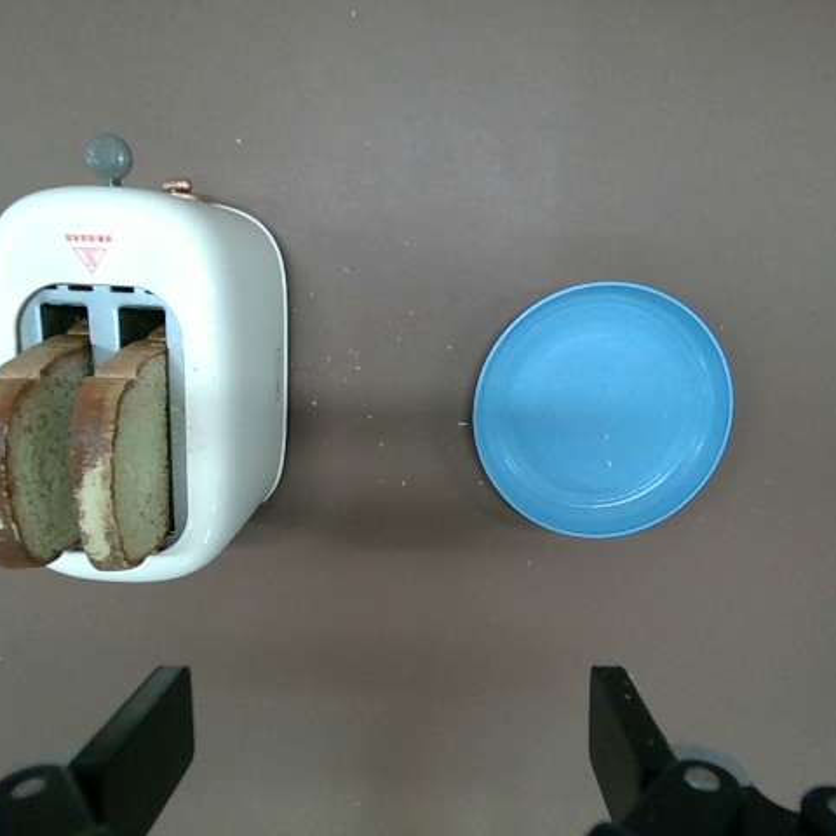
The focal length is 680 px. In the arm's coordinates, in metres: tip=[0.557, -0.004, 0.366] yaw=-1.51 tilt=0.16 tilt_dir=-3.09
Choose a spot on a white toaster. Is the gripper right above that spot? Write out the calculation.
White toaster: pixel (126, 260)
Where the gripper would land: (423, 385)
Error right in the image ≈ -0.149 m
Error up in the image ≈ 0.100 m
Image right, in the arm's axes = (cos(yaw), sin(yaw)) = (cos(-1.51), sin(-1.51)) = (0.061, -0.998)
Image up, in the arm's axes = (-sin(yaw), cos(yaw)) = (0.998, 0.061)
Move = error right · image right + error up · image up = -0.149 · (0.061, -0.998) + 0.100 · (0.998, 0.061) = (0.091, 0.155) m
Target = tip + move = (0.557, -0.004) + (0.091, 0.155) = (0.648, 0.151) m
Length of the move = √(0.091² + 0.155²) = 0.180 m
Lined up (within 0.02 m)? 0.180 ≥ 0.02, so no
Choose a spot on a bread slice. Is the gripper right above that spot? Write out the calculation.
Bread slice: pixel (18, 410)
Where the gripper would land: (423, 385)
Error right in the image ≈ -0.179 m
Error up in the image ≈ 0.035 m (measured in the arm's xy plane; from this camera angle, the point appears below the landing spot)
Image right, in the arm's axes = (cos(yaw), sin(yaw)) = (cos(-1.51), sin(-1.51)) = (0.061, -0.998)
Image up, in the arm's axes = (-sin(yaw), cos(yaw)) = (0.998, 0.061)
Move = error right · image right + error up · image up = -0.179 · (0.061, -0.998) + 0.035 · (0.998, 0.061) = (0.024, 0.181) m
Target = tip + move = (0.557, -0.004) + (0.024, 0.181) = (0.581, 0.177) m
Length of the move = √(0.024² + 0.181²) = 0.183 m
Lined up (within 0.02 m)? 0.183 ≥ 0.02, so no
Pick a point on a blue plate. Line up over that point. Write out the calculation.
Blue plate: pixel (601, 408)
Where the gripper would land: (423, 385)
Error right in the image ≈ 0.140 m
Error up in the image ≈ -0.020 m
Image right, in the arm's axes = (cos(yaw), sin(yaw)) = (cos(-1.51), sin(-1.51)) = (0.061, -0.998)
Image up, in the arm's axes = (-sin(yaw), cos(yaw)) = (0.998, 0.061)
Move = error right · image right + error up · image up = 0.140 · (0.061, -0.998) + (-0.020) · (0.998, 0.061) = (-0.011, -0.141) m
Target = tip + move = (0.557, -0.004) + (-0.011, -0.141) = (0.546, -0.145) m
Length of the move = √((-0.011)² + (-0.141)²) = 0.141 m
Lined up to begin with (within 0.02 m)? 0.141 ≥ 0.02, so no
